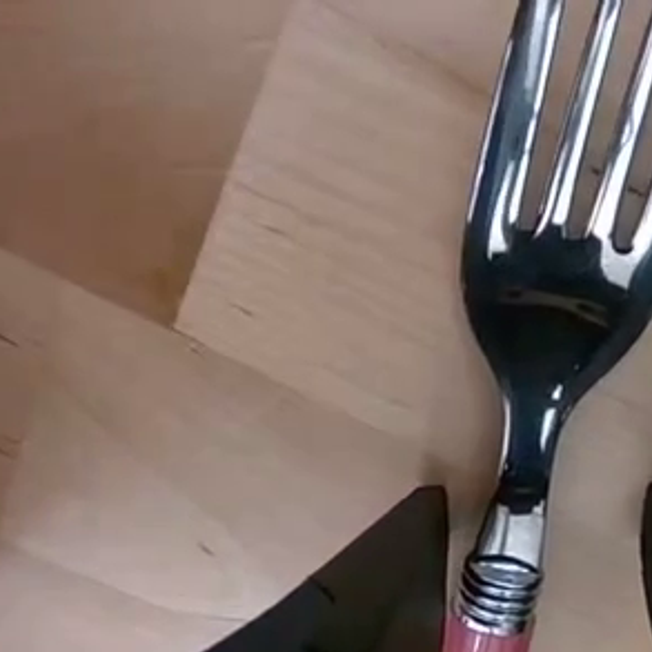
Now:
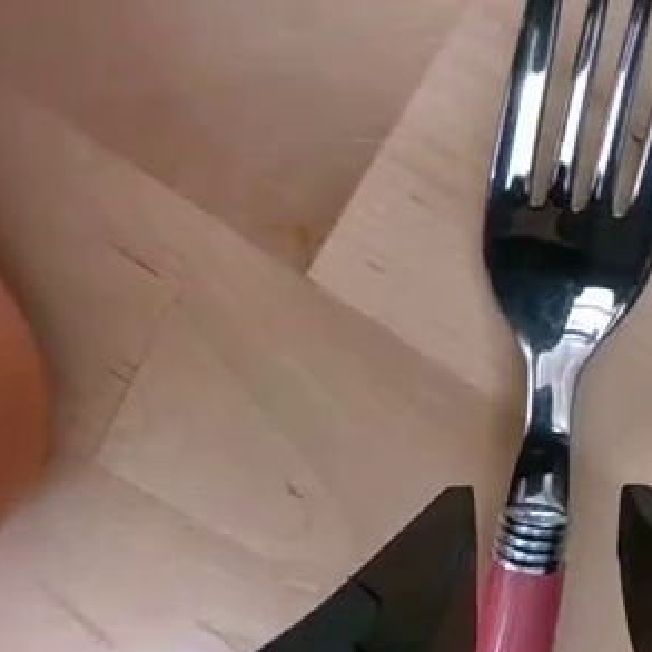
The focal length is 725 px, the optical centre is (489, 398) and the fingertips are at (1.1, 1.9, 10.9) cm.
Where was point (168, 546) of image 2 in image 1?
[92, 612]
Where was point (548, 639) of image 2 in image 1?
out of view
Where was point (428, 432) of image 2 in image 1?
[337, 481]
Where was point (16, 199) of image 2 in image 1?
out of view
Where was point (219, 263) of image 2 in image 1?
[76, 324]
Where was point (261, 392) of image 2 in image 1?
[151, 454]
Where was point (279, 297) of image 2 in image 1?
[147, 352]
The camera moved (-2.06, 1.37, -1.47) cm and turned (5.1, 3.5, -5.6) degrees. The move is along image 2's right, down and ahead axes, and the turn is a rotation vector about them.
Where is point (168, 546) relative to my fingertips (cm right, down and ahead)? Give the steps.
Match in image 1: (92, 612)
Lens distortion: small
Corrected for the turn = (92, 612) rotated by (-5.1, -3.5, 5.6) degrees = (-4, 649)
Shift in x = -4 - 168 = -172 px
Pixels from centre = -4 - 489 = -493 px
Depth = (focal length * move right - pixels from centre * move ahead) / shift = (725 * (-2.06) - (-493) * (-1.47)) / (-172) = (-1493.5 - 724.71) / (-172) = -2218.21 / (-172) = 12.9 cm
Right of the camera = (x - centre x) * depth / focal length = (168 - 489) * 12.9 / 725 = -5.7 cm
Down from the camera = (y - centre y) * depth / focal length = (546 - 398) * 12.9 / 725 = 2.6 cm
Offset = (right, down, depth) - fingertips = (-5.7, 2.6, 12.9) - (1.1, 1.9, 10.9) = (-6.8, 0.7, 2.0) cm
Between the fingers? no
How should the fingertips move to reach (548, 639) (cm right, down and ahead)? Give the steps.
Match in image 1: out of view, so can't triangulate
Depth: about 12.3 cm
Right of the camera = (x - centre x) * depth / focal length = (548 - 489) * 12.3 / 725 = 1.0 cm
Down from the camera = (y - centre y) * depth / focal length = (639 - 398) * 12.3 / 725 = 4.1 cm
Offset = (right, down, depth) - fingertips = (1.0, 4.1, 12.3) - (1.1, 1.9, 10.9) = (-0.1, 2.2, 1.4) cm
Between the fingers? no
